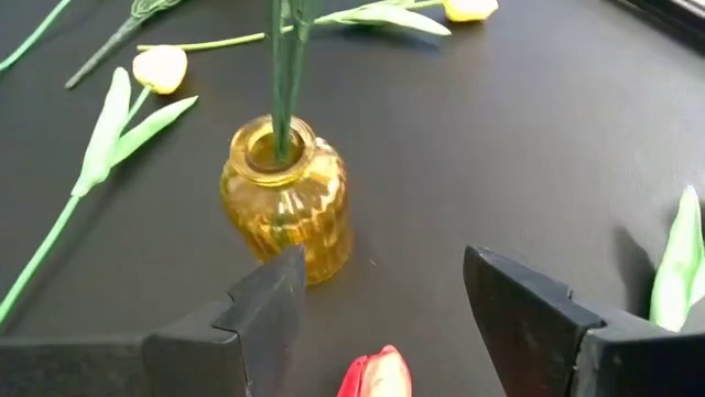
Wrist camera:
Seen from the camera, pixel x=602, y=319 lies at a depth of 64 millimeters.
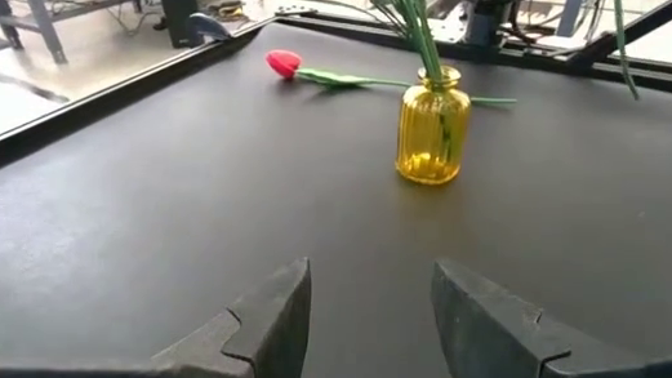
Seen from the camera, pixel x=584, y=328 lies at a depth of 264 millimeters.
